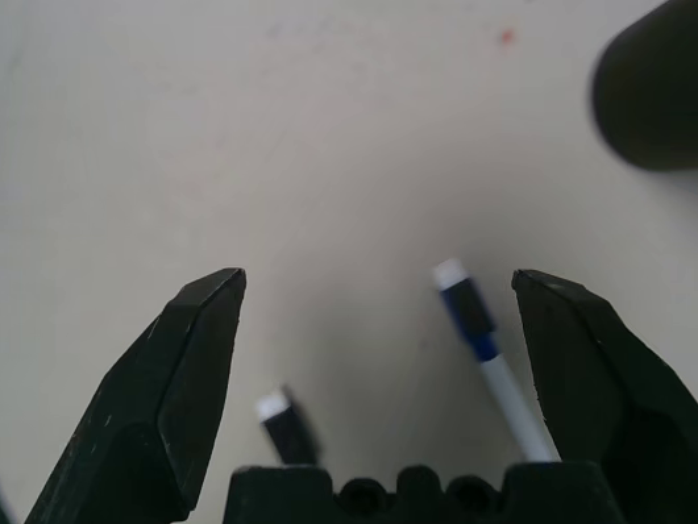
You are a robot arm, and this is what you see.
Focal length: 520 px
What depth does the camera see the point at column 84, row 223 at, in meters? Roughly 0.180 m.
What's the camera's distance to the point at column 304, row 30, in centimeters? 18.5 cm or so.
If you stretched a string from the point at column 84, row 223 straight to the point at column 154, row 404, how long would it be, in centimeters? My estimate is 12.8 cm.
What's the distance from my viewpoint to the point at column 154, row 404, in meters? Around 0.076 m.
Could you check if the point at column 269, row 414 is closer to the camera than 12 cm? no
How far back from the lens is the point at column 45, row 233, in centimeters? 17.8 cm or so.
